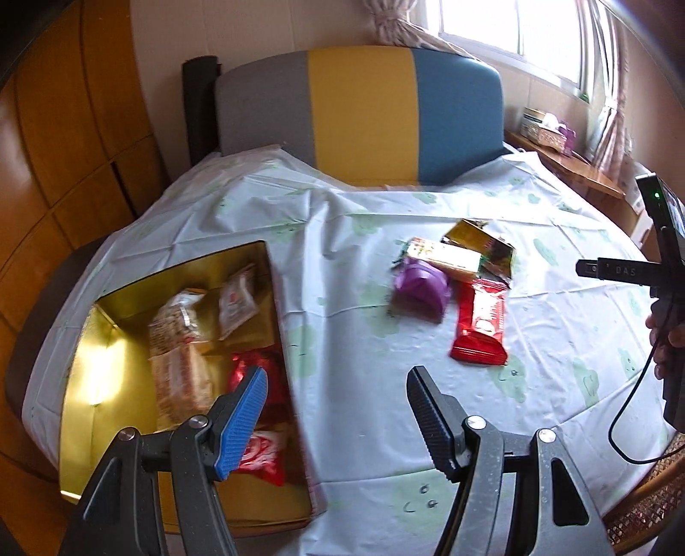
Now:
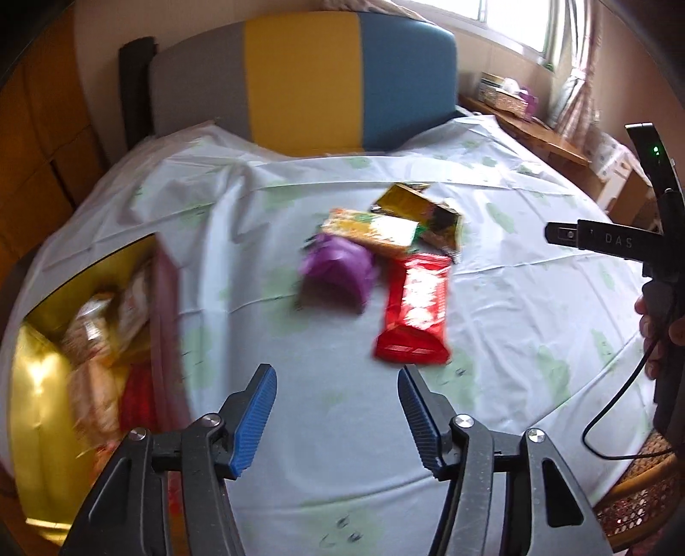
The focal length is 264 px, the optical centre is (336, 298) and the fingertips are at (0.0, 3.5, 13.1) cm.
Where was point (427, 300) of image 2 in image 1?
[490, 315]
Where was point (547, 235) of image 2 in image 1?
[578, 269]
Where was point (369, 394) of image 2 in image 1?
[447, 384]
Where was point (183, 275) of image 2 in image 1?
[284, 281]
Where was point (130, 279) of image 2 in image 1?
[226, 278]
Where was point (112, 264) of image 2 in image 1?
[207, 264]
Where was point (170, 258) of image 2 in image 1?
[274, 265]
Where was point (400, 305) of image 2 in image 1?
[471, 317]
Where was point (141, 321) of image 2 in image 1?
[249, 315]
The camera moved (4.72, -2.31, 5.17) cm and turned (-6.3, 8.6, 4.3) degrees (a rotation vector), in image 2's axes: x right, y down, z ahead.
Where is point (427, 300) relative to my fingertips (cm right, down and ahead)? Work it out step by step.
Match in image 1: (490, 315)
Lens distortion: large, but it has little effect on this depth
Corrected for the turn = (490, 315) rotated by (6.3, -8.6, -4.3) degrees = (441, 276)
Disparity in y = 276 - 300 = -24 px
Pixels from centre = 276 - 298 = -22 px
Depth = (focal length × move down - pixels from centre × move ahead) / disparity = (264 × (-2.31) - (-22) × 5.17) / (-24) = (-609.84 - (-113.74)) / (-24) = -496.1 / (-24) = 20.7 cm
Right of the camera ≈ 7.4 cm
Down from the camera ≈ 0.2 cm
Offset = (right, down, depth) - fingertips = (7.4, 0.2, 20.7) - (0.0, 3.5, 13.1) = (7.4, -3.3, 7.6) cm
Is that point where the fingertips would close? no
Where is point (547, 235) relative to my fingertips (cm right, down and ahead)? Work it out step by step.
Match in image 1: (578, 269)
Lens distortion: too large to triangulate
Depth ≈ 16.4 cm
Right of the camera ≈ 17.8 cm
Down from the camera ≈ -5.4 cm
Offset = (right, down, depth) - fingertips = (17.8, -5.4, 16.4) - (0.0, 3.5, 13.1) = (17.8, -8.9, 3.3) cm
Is that point where the fingertips would close? no
